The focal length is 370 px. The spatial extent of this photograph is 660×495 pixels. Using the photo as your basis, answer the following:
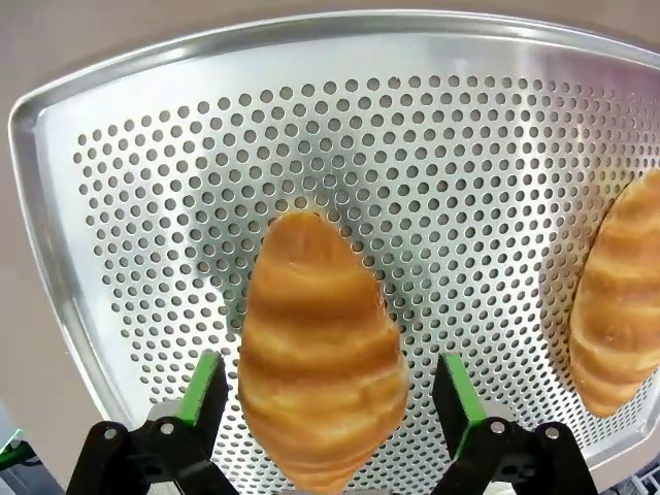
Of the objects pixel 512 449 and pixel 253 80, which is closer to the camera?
pixel 512 449

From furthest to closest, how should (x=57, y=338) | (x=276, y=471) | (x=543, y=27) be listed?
(x=276, y=471) → (x=57, y=338) → (x=543, y=27)

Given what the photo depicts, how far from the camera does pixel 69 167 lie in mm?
130

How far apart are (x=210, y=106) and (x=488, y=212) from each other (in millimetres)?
120

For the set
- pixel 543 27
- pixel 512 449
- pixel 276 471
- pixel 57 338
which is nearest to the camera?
pixel 512 449

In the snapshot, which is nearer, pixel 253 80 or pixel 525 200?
pixel 253 80

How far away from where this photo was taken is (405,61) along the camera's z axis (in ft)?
0.416

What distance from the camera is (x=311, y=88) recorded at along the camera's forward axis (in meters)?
0.130

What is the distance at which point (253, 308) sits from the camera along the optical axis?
0.421 ft

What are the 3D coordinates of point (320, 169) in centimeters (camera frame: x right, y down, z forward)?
(-0.4, -3.3, 14.0)

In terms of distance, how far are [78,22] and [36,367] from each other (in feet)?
0.613

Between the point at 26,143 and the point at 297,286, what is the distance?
0.136 meters

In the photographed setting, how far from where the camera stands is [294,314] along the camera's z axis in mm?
121

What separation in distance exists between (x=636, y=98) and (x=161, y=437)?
24.6 centimetres

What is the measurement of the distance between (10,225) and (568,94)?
273 mm

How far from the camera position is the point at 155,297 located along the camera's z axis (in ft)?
0.499

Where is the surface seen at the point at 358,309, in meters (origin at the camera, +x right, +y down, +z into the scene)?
(0.009, 0.018, 0.124)

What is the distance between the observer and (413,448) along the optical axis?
19.3cm

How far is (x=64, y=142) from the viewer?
0.414 feet

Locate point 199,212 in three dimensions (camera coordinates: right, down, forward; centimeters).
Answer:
(-5.3, -1.7, 14.3)

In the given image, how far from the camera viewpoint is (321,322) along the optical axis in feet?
0.395

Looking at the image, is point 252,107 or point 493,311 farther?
point 493,311
